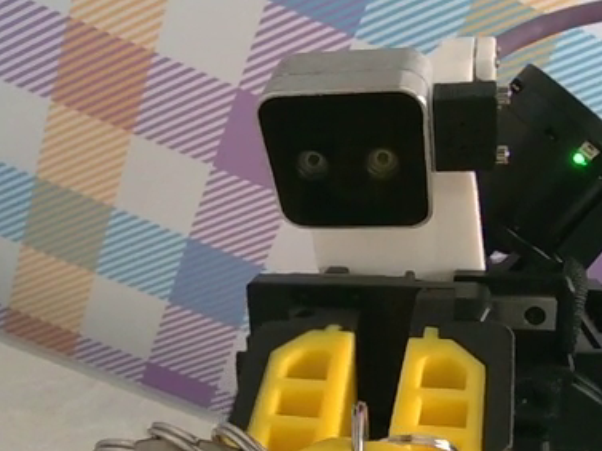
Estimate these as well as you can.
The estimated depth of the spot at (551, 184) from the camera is twenty-three centimetres.
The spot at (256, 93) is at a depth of sixty-three centimetres.
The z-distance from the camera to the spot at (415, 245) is nineteen centimetres.
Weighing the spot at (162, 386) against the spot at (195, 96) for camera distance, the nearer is the spot at (195, 96).
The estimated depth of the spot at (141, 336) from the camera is seventy-six centimetres.
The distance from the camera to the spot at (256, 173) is sixty-six centimetres.
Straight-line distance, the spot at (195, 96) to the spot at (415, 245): forty-nine centimetres.
